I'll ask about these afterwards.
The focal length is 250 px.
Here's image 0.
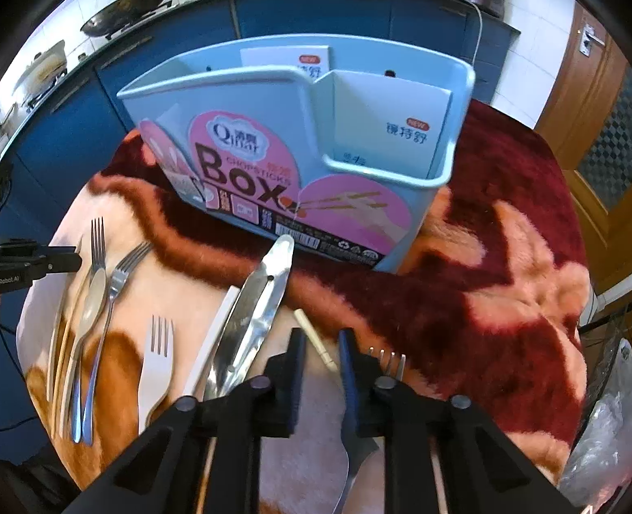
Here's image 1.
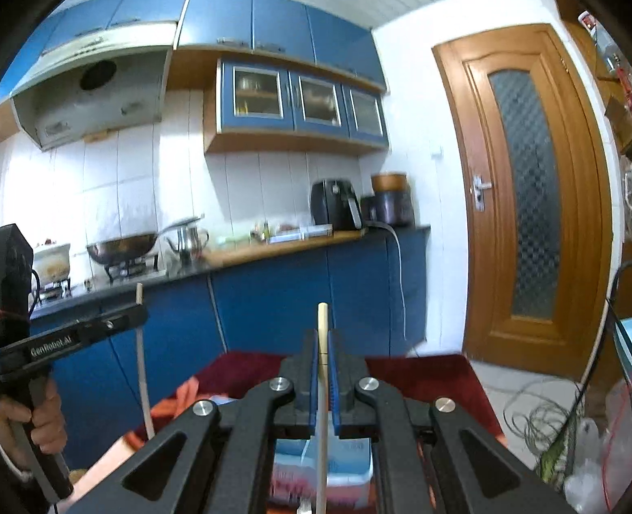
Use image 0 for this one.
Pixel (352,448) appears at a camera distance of 9.3 centimetres.
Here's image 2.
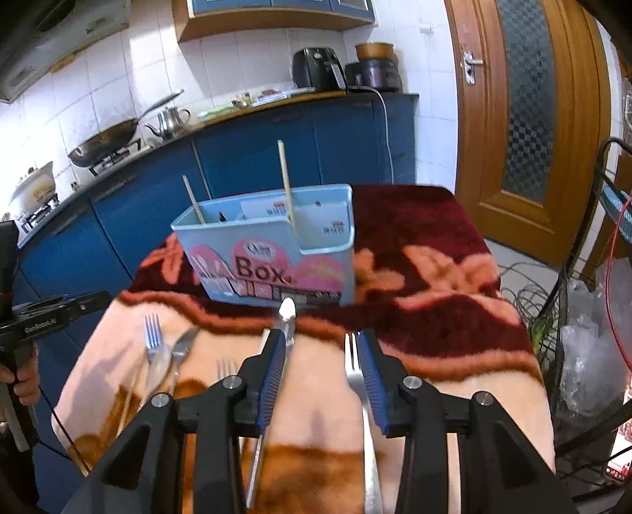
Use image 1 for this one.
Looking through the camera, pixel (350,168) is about 169.9 centimetres away.
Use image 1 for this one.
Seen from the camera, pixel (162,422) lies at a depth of 29.5 centimetres.
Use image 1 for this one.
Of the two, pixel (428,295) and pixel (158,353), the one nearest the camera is pixel (158,353).
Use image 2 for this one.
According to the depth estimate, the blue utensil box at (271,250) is 22.3 centimetres from the camera.
